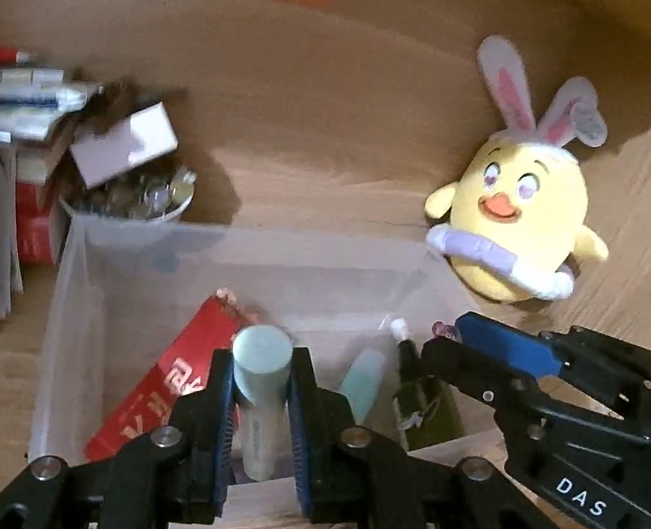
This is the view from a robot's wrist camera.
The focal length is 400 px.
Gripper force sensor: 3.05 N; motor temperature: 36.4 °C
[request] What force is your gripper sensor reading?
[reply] My gripper force sensor reads 3.05 N.
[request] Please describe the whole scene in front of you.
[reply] A translucent plastic bin sits on a wood-look surface, holding a red packet, a small dark green bottle and other small items, while my gripper has a pale-capped tube between its jaws. A yellow chick plush with bunny ears sits to the right of the bin. Behind the bin on the left are a container of assorted small things and a stack of objects that includes something red.
[request] Estimate the distance from the camera to the yellow chick plush located at [518, 224].
[reply] approximately 34.9 centimeters
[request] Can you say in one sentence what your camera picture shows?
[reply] My black gripper is holding a tube with a pale green cap over a clear plastic bin of small items, with a yellow plush toy with bunny ears nearby.
[request] Nearer to camera: the red packet located at [159, 392], or pixel [560, 230]?
[reply] the red packet located at [159, 392]
